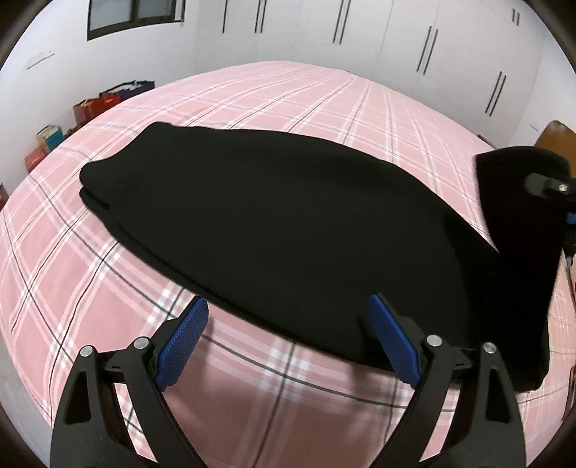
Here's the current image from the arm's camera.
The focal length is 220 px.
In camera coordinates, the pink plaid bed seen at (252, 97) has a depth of 17.2 inches.
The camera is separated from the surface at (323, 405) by 4.5 inches.
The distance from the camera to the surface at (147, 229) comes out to 6.6 inches.
